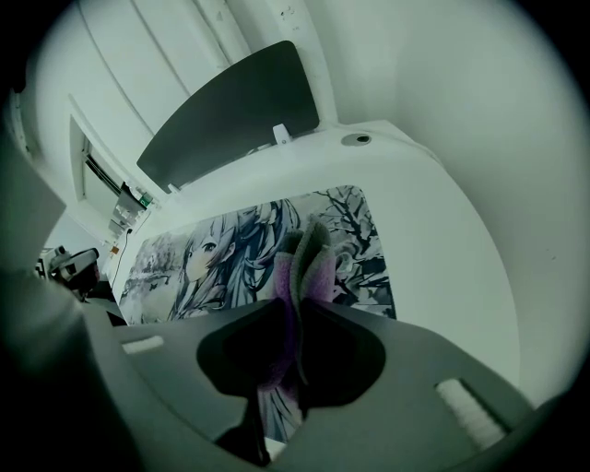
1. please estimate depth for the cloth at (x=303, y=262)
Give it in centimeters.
10.5
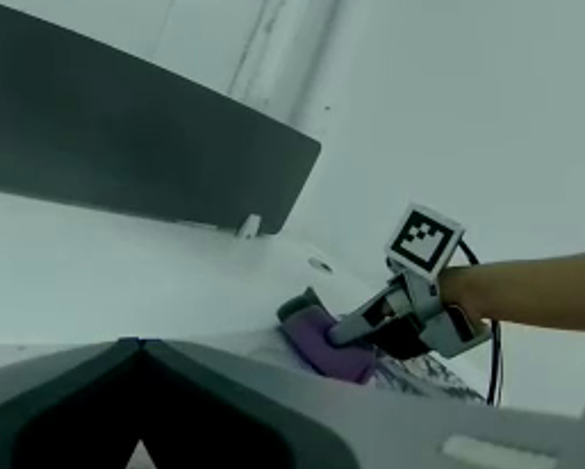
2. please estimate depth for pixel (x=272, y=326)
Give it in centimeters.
47.5
